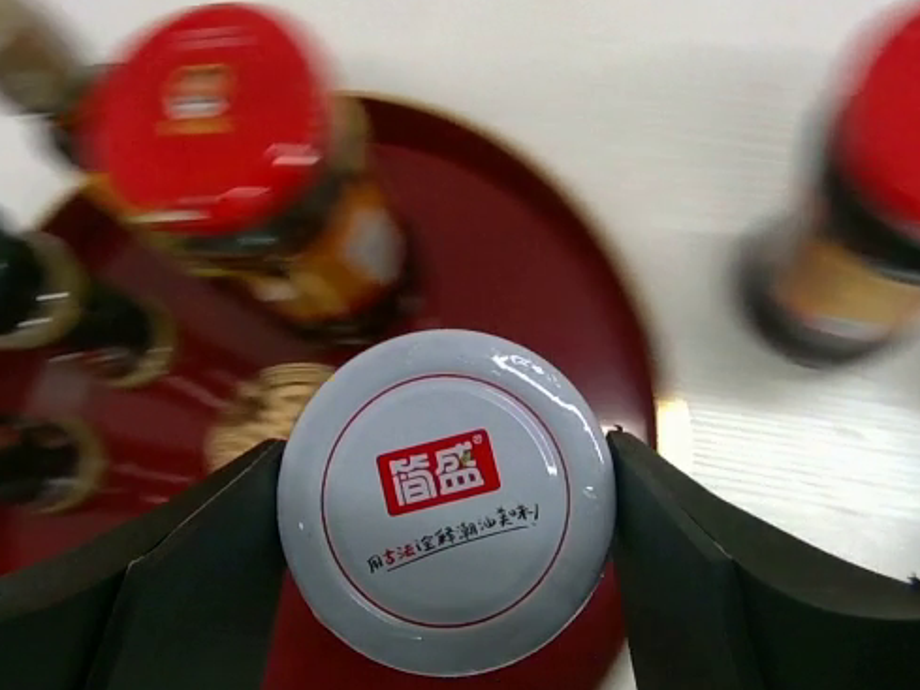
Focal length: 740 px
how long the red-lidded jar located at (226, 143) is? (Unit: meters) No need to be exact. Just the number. 0.12
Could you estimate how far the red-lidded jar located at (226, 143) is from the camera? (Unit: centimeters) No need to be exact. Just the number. 18
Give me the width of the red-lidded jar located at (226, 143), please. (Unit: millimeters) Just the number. 64
